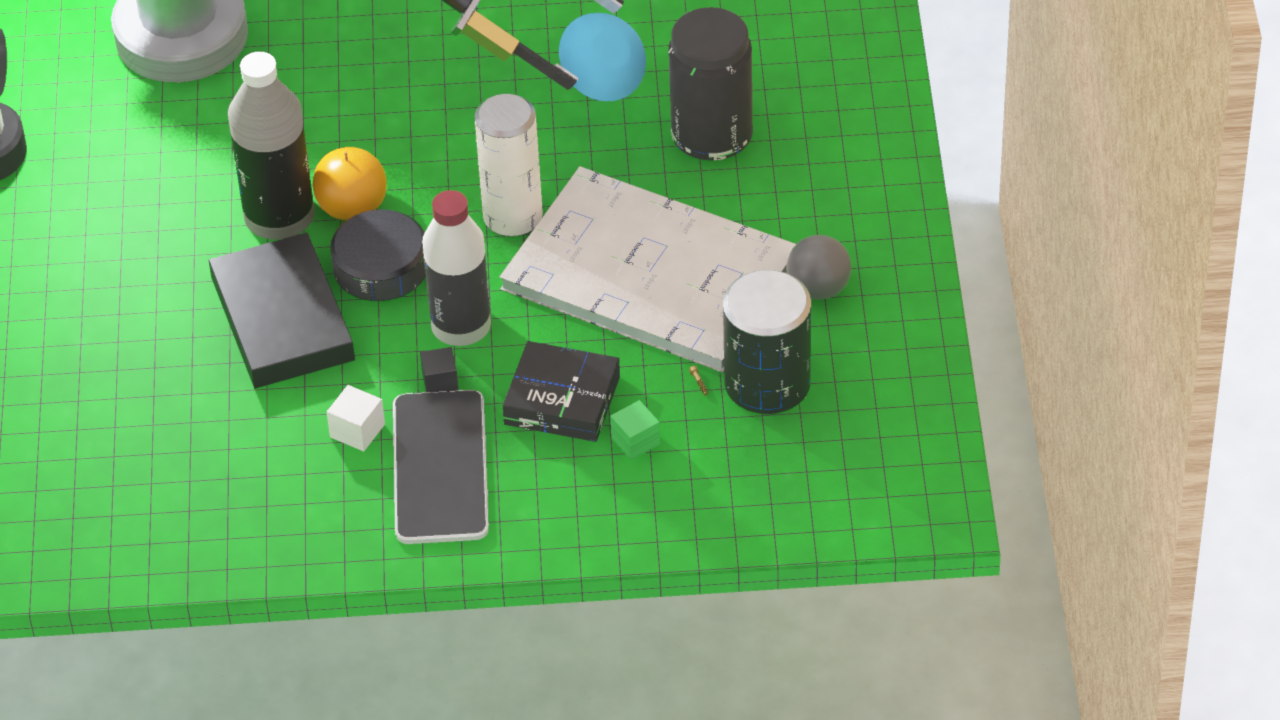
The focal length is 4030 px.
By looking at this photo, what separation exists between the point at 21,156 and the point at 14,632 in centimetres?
52.0

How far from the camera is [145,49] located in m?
3.71

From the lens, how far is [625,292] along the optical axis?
352.1 cm

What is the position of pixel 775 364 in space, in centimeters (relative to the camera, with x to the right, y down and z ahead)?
(11.4, 0.4, 339.2)

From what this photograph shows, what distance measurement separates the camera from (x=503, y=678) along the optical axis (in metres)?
4.12

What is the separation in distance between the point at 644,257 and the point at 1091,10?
47.2 centimetres

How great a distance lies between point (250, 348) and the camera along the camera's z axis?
11.412ft

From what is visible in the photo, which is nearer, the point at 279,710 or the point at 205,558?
the point at 205,558

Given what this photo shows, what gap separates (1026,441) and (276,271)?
107.2 centimetres

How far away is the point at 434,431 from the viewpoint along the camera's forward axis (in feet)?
11.27

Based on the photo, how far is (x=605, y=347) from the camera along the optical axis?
137.84 inches

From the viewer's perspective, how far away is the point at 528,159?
11.556 feet

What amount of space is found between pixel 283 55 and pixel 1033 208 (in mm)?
872

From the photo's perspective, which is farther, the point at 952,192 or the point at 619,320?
the point at 952,192

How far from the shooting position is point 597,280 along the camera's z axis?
3531 millimetres

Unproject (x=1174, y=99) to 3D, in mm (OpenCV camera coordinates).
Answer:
(422, -206, 3186)

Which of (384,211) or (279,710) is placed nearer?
(384,211)
